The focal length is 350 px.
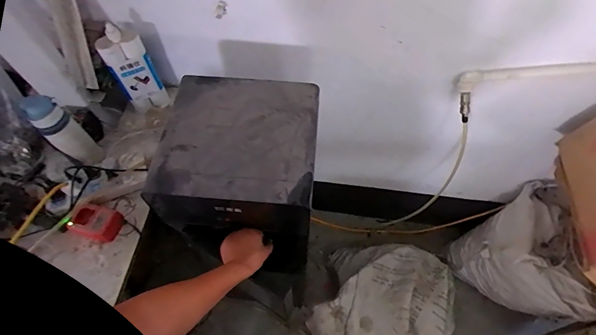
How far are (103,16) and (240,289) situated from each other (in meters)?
1.04

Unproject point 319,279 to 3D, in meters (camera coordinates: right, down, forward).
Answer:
(0.096, 0.498, 1.558)

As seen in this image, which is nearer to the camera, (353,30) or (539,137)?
(353,30)

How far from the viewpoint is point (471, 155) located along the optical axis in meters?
1.19

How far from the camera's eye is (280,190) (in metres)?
0.63

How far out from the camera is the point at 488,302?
1420 mm

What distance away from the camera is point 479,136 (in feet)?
3.68

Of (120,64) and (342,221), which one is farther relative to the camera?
(342,221)

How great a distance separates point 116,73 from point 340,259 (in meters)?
1.09

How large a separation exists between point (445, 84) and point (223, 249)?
66.7 cm

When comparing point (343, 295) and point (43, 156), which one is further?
point (343, 295)

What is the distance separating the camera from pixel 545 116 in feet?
3.45

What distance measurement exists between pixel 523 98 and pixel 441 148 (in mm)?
260

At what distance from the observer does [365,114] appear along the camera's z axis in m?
1.03

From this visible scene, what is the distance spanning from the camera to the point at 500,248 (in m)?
1.21

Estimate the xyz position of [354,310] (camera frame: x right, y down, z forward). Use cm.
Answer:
(19.7, 49.7, 122.1)

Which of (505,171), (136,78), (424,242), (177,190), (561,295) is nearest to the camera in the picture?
(177,190)

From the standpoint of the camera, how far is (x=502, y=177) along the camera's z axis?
49.02 inches

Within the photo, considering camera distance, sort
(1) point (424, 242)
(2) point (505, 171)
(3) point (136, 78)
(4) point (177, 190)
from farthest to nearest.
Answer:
(1) point (424, 242) > (2) point (505, 171) > (3) point (136, 78) > (4) point (177, 190)

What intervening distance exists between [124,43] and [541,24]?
3.026 feet

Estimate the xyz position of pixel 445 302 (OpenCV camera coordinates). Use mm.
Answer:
(541, 495, 1287)

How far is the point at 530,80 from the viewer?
0.98 m

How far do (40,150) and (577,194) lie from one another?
1280 millimetres
